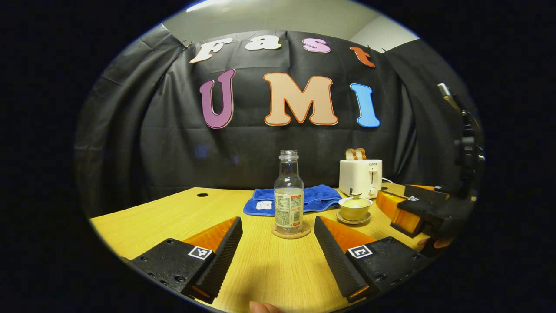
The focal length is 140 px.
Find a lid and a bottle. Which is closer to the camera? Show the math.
Lid: pixel (358, 202), depth ≈ 30.1 cm
Bottle: pixel (288, 187), depth ≈ 26.7 cm
Depths: 26.7 < 30.1
Answer: bottle
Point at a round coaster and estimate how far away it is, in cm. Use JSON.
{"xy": [306, 227], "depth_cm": 30.3}
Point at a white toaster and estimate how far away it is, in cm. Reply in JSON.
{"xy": [359, 172], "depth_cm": 40.8}
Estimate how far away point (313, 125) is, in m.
0.614
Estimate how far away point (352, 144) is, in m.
0.627
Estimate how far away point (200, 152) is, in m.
0.642
